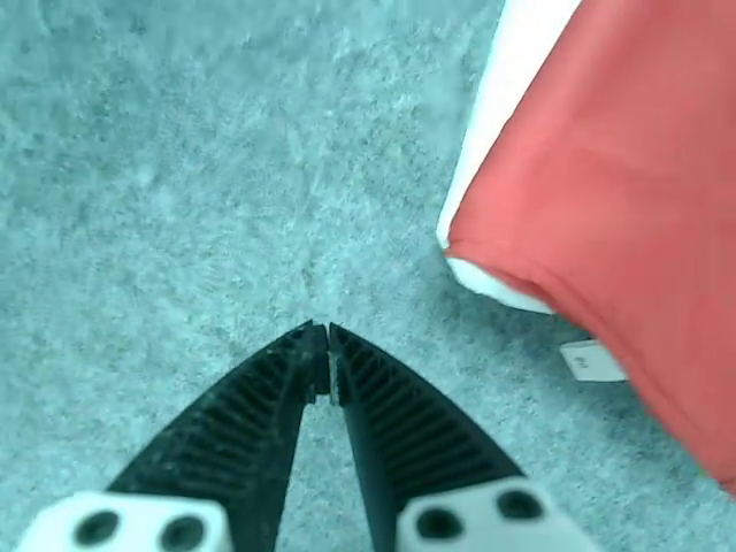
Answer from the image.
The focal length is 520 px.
Operator: camera to point (680, 104) distance pls
Give it in m. Round it.
Robot: approx. 0.12 metres
Operator: depth from camera for point (223, 362)
Give it in m. Round it.
Robot: approx. 0.18 metres
Operator: Roughly how far is point (53, 132) from point (136, 146) in the actual scene? Give it in m. Round it.
Robot: approx. 0.02 metres
Operator: distance from camera to point (53, 132)? Give it in m. Round it.
Robot: approx. 0.15 metres
Operator: how about point (199, 112), is it farther than 0.22 metres from the camera
(Y/N)
Robot: N
Operator: Find the distance between point (680, 104) and point (223, 362). Give it in m. Round it.
Robot: approx. 0.15 metres
Operator: What's the depth of point (136, 146) in this frame? Give it in m. Round it.
Robot: approx. 0.15 metres
